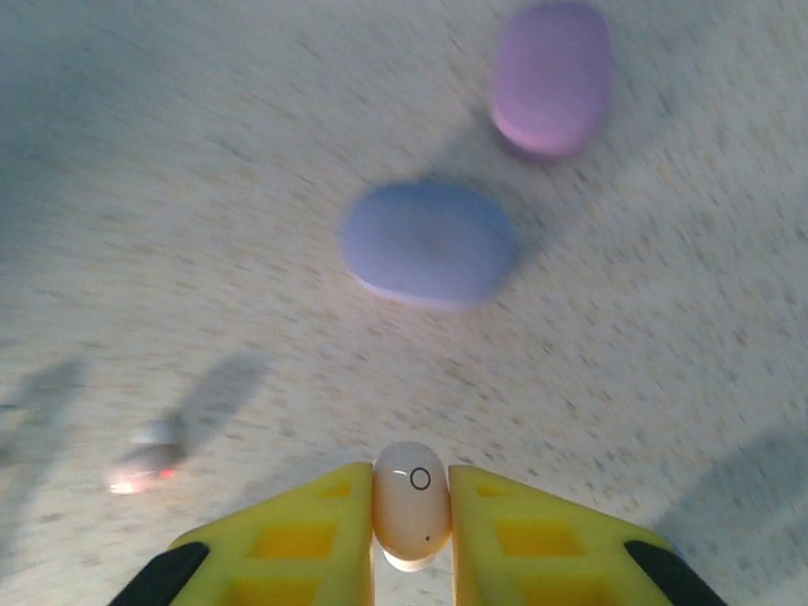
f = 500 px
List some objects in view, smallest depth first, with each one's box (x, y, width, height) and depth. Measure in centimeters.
purple soap bar: [342, 182, 176, 129]; 16.2 cm
purple soap bar: [491, 3, 121, 155]; 17.0 cm

